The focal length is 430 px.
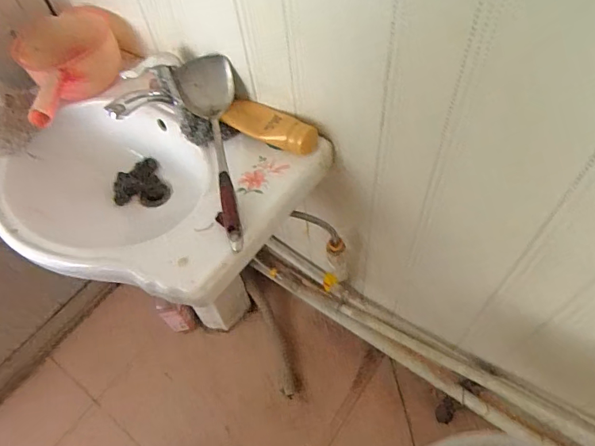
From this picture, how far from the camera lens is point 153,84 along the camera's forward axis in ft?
2.538

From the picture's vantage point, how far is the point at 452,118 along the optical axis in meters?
0.502

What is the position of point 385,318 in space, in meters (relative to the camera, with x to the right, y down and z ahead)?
(0.206, 0.224, 0.999)

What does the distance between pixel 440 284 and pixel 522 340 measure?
0.170m

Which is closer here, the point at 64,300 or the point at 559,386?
the point at 559,386

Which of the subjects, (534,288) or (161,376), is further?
(161,376)

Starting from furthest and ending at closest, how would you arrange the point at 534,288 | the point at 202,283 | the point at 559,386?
the point at 559,386
the point at 534,288
the point at 202,283

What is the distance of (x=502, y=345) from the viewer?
832mm

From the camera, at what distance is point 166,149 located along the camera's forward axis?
2.798ft

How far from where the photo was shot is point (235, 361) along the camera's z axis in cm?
124.9

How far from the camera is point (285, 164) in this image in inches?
26.49

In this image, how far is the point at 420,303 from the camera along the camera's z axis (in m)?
0.945

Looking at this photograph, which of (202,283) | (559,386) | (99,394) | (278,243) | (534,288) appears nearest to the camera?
(202,283)

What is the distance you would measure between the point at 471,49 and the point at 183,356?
1134 mm

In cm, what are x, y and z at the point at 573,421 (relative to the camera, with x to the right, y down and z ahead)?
(52.1, 37.5, 80.7)

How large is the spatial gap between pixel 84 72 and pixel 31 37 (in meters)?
0.165

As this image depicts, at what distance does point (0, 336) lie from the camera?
1.141 metres

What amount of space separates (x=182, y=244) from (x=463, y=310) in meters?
0.564

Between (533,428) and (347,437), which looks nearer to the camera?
(533,428)

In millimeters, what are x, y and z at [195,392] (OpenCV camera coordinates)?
(-291, 486, 1222)

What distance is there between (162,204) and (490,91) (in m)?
0.615

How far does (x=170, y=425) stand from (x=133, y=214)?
68.4 cm

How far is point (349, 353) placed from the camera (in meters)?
1.214
